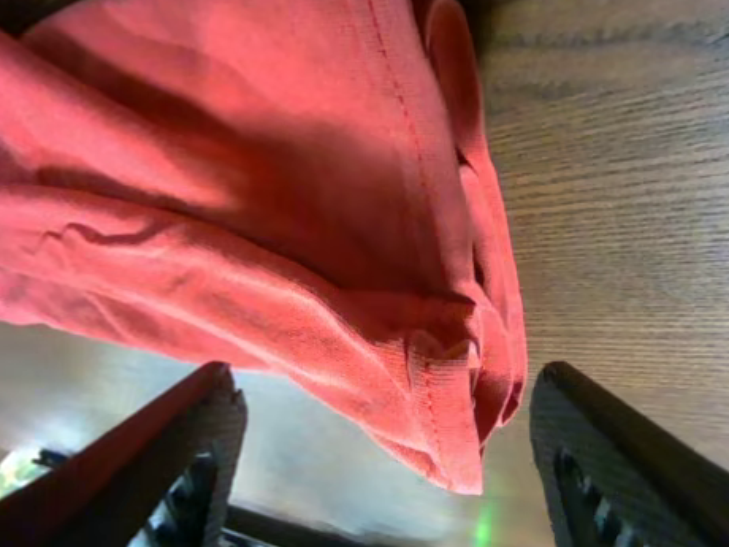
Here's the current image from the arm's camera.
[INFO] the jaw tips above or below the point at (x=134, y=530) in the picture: above
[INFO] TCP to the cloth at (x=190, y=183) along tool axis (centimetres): 6.5
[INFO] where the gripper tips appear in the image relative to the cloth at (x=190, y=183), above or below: below
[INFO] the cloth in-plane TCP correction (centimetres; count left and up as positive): (5.4, 3.3)
